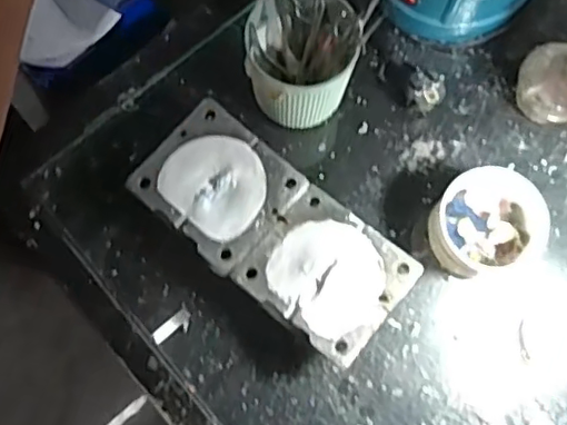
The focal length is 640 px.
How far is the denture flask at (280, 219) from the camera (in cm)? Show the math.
Endpoints: (159, 144), (383, 323)
True span ~ 26.3 cm
Apparent span = sqrt((383 - 159)**2 + (323 - 144)**2) = 287 px
Distance = focal length * true span / apparent span = 640 * 26.3 / 287 = 58.6 cm
